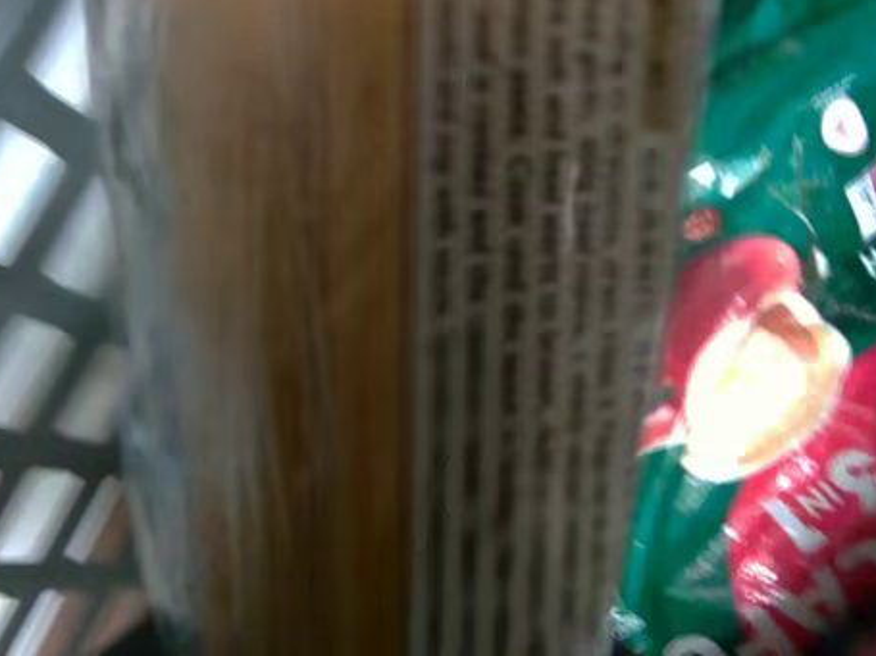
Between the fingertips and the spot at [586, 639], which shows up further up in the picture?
The fingertips.
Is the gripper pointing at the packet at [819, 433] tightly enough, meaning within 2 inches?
No.
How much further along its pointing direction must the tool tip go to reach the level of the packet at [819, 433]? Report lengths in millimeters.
64 millimeters.
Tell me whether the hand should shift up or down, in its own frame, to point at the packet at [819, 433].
Down.
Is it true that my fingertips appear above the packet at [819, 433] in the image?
No.
